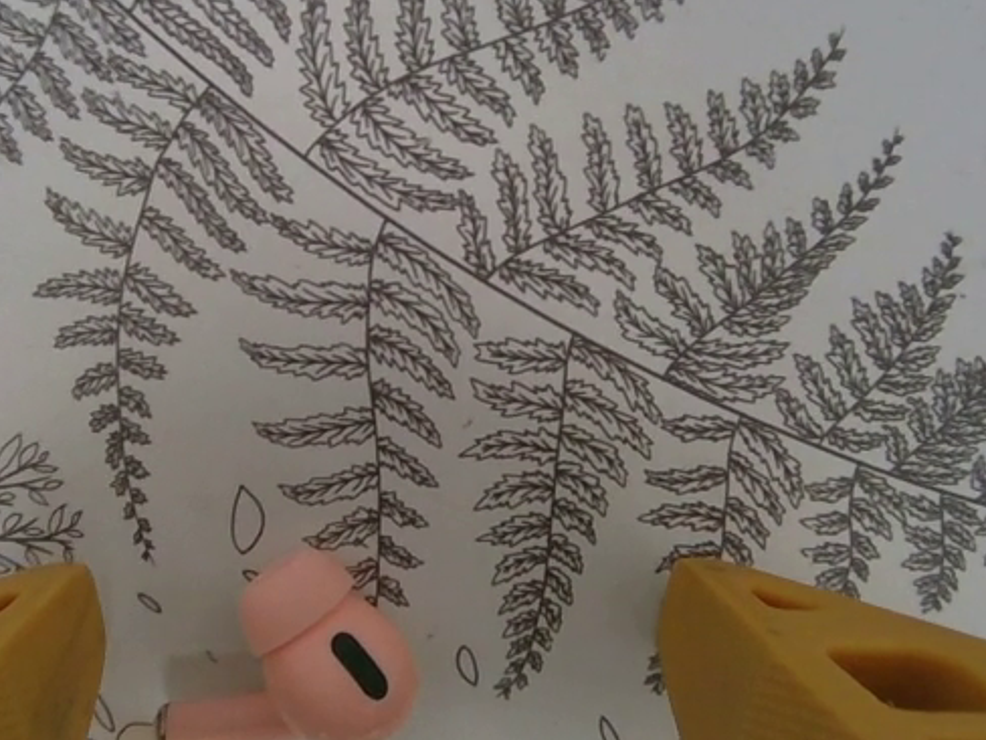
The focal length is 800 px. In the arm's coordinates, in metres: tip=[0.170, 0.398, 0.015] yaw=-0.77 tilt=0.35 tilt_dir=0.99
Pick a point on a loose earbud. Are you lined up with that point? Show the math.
Loose earbud: pixel (306, 650)
Spot straight below the gripper: (382, 604)
Gap right in the picture: about -0.008 m
Gap up in the picture: about -0.003 m
Picture right, in the arm's axes = (cos(yaw), sin(yaw)) = (cos(-0.77), sin(-0.77)) = (0.718, -0.696)
Picture up, in the arm's axes = (-sin(yaw), cos(yaw)) = (0.696, 0.718)
Move = gap right * picture right + gap up * picture up = -0.008 * (0.718, -0.696) + (-0.003) * (0.696, 0.718) = (-0.008, 0.003) m
Goal = tip + move = (0.170, 0.398) + (-0.008, 0.003) = (0.162, 0.401) m
Distance to move = sqrt((-0.008)^2 + 0.003^2) = 0.009 m
Lined up (within 0.02 m)? 0.009 < 0.02, so yes
